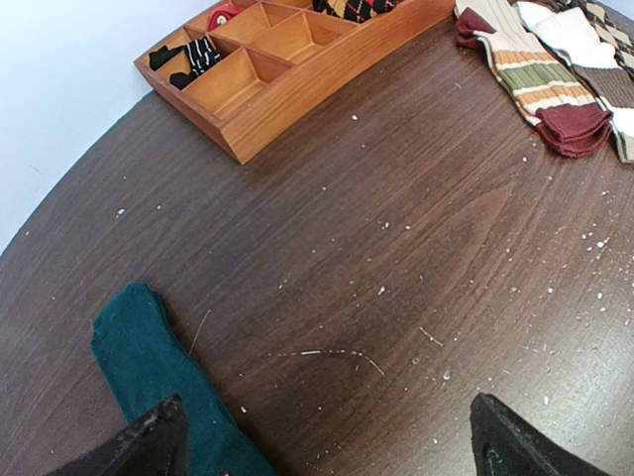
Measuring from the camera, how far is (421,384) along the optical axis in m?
0.18

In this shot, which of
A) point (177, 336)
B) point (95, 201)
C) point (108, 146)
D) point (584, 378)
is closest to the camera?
point (584, 378)

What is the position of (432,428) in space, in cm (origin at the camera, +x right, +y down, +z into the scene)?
(6.3, 10.8, 17.2)

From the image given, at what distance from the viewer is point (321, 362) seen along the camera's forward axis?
203mm

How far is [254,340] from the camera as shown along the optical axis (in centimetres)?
21.8

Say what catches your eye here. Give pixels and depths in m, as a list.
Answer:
- dark teal sock (149, 367): 0.212 m

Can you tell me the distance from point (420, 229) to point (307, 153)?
11.7 centimetres

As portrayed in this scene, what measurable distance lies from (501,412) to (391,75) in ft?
1.02

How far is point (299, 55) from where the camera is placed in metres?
0.34

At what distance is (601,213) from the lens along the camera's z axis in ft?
0.65

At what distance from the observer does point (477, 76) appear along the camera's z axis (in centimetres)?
27.7

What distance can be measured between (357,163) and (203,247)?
14.1 centimetres

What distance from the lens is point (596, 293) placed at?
17.7cm

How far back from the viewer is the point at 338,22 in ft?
0.93

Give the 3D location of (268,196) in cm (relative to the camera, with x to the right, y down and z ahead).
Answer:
(-4.6, -4.1, 26.5)

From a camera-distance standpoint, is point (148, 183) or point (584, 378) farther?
point (148, 183)

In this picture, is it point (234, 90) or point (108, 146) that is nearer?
point (234, 90)

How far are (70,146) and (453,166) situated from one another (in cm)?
49.0
